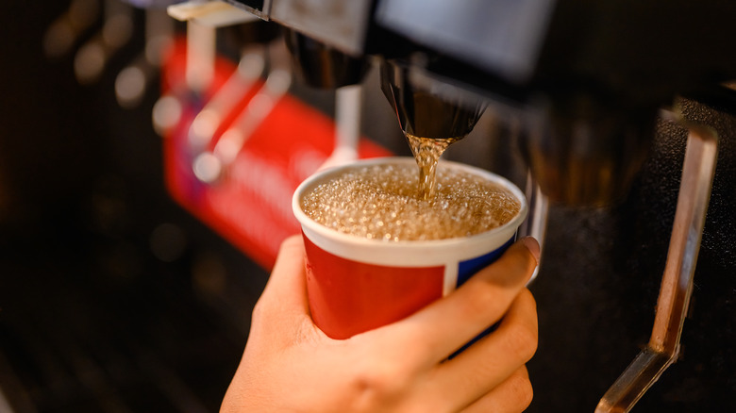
The 3D distance between the white cup rim at <407, 245> and the red paper cup at <390, 265> comes to 1.3 cm.
Tip to tip, the white cup rim measures about 8.7 cm.
